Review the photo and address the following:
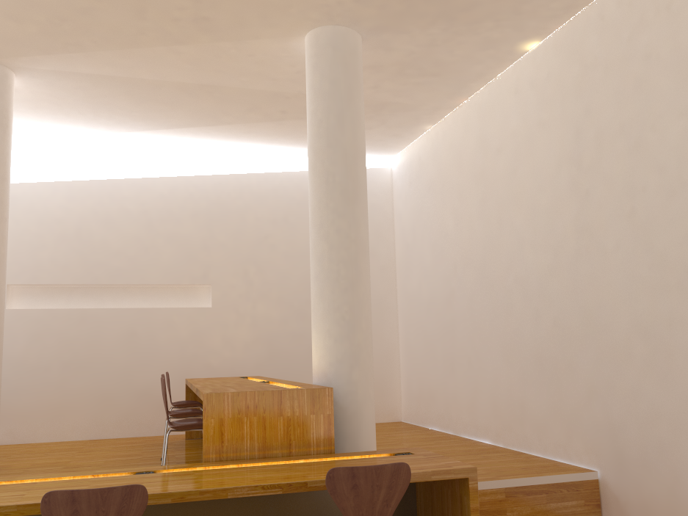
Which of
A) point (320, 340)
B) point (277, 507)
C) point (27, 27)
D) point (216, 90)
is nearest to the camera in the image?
point (277, 507)

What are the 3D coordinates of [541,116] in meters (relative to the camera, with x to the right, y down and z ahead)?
(1.50, -1.08, 4.95)

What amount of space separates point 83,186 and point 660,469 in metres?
6.16

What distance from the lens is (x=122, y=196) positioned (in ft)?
23.9

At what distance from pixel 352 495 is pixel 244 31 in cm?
346

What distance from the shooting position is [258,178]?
7.72 metres

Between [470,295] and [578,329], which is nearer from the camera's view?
[578,329]

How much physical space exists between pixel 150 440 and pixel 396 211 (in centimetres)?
383

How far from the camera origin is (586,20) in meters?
4.44

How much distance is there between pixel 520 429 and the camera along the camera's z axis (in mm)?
5176

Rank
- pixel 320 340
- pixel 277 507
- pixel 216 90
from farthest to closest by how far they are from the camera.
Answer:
1. pixel 216 90
2. pixel 320 340
3. pixel 277 507

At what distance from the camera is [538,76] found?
5.00 m

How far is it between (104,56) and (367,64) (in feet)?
6.96

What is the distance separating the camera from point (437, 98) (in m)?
6.15

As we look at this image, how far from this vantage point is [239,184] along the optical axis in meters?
7.65

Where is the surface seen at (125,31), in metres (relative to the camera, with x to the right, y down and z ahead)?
(-1.61, -1.68, 4.83)

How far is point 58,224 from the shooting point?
7057 millimetres

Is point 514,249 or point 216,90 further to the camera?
point 216,90

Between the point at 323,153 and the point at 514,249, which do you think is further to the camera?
the point at 514,249

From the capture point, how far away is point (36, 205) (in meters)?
7.03

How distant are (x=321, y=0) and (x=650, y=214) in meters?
2.52

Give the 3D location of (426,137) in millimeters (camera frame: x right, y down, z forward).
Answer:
(905, -1314, 7116)

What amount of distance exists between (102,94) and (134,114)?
51 centimetres
